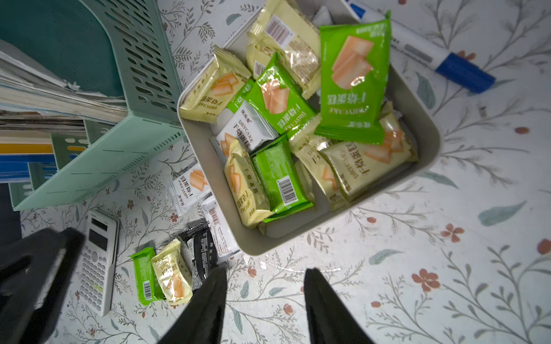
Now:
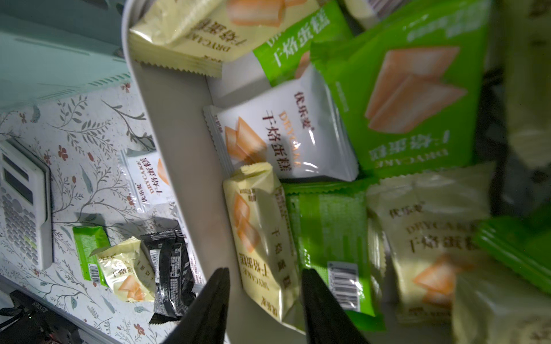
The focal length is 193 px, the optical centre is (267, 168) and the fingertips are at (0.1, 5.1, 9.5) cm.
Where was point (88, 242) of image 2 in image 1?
[144, 262]
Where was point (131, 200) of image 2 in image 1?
[173, 217]
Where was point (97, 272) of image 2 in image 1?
[149, 286]
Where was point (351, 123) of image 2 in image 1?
[264, 113]
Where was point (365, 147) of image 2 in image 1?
[274, 122]
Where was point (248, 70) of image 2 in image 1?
[226, 115]
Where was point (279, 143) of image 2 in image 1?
[242, 134]
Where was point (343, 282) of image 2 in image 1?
[286, 188]
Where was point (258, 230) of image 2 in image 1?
[238, 172]
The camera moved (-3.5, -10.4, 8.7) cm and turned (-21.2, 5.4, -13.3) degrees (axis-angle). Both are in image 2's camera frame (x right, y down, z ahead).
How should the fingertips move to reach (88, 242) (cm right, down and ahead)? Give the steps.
Same point in image 1: (144, 262)
Lens distortion: small
Without the rotation = (144, 262) rotated by (21.2, -5.4, 13.3) degrees = (117, 157)
Parallax in y = 157 − 242 = -85 px
Pixels from centre = 157 − 168 = -11 px
Depth = (focal length × move down − pixels from centre × move ahead) / parallax = (193 × (-10.4) − (-11) × 8.7) / (-85) = (-2007.2 − (-95.7)) / (-85) = -1911.5 / (-85) = 22.5 cm
Right of the camera ≈ -20.9 cm
Down from the camera ≈ 8.1 cm
Offset = (right, down, depth) − fingertips = (-20.9, 8.1, 22.5) − (0.1, 5.1, 9.5) = (-21.0, 3.0, 13.0) cm
Between the fingers? no
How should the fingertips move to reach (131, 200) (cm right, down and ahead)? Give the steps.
Same point in image 1: (173, 217)
Lens distortion: small
Without the rotation = (173, 217) rotated by (21.2, -5.4, 13.3) degrees = (149, 119)
Parallax in y = 119 − 200 = -81 px
Pixels from centre = 119 − 168 = -49 px
Depth = (focal length × move down − pixels from centre × move ahead) / parallax = (193 × (-10.4) − (-49) × 8.7) / (-81) = (-2007.2 − (-426.3)) / (-81) = -1580.9 / (-81) = 19.5 cm
Right of the camera = (x − centre x) × depth / focal length = (131 − 267) × 19.5 / 193 = -13.7 cm
Down from the camera = (y − centre y) × depth / focal length = (200 − 168) × 19.5 / 193 = 3.2 cm
Offset = (right, down, depth) − fingertips = (-13.7, 3.2, 19.5) − (0.1, 5.1, 9.5) = (-13.8, -1.9, 10.0) cm
Between the fingers? no
